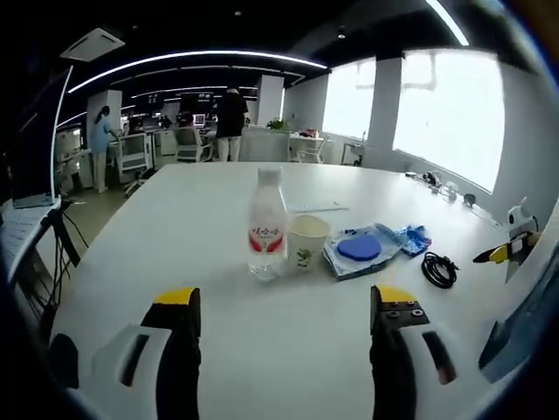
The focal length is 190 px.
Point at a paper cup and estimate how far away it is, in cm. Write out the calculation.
Location: (309, 227)
Opposite edges: (294, 267), (314, 217)
Size in the image = √((314 - 294)² + (267 - 217)²) = 54 px
Real size ≈ 9.2 cm
Depth = focal length · real size / size in the image = 190 · 9.2 / 54 = 32.4 cm
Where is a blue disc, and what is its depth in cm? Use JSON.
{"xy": [362, 248], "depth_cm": 35.8}
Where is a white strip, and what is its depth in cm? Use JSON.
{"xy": [280, 57], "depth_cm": 331.4}
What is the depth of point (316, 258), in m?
0.299
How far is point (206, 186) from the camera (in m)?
0.618
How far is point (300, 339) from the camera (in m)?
0.191
